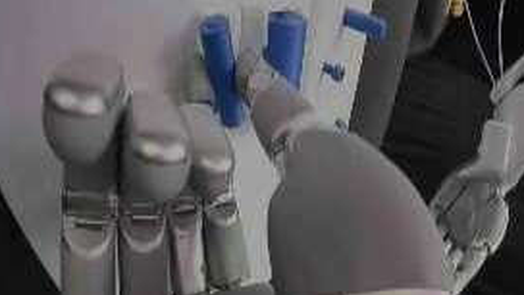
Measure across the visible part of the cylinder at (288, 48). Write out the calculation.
Real size: about 2.4 cm
Opposite edges: (266, 46), (305, 50)
Apparent size = sqrt((305 - 266)^2 + (50 - 46)^2) = 39 px
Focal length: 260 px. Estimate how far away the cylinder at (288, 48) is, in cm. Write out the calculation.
Depth = focal length * real size / apparent size = 260 * 2.4 / 39 = 16.0 cm
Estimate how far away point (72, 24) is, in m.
0.087
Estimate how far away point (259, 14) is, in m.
0.160
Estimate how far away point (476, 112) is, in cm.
175.0
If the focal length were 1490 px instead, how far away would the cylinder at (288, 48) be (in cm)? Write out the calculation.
Depth = focal length * real size / apparent size = 1490 * 2.4 / 39 = 91.7 cm
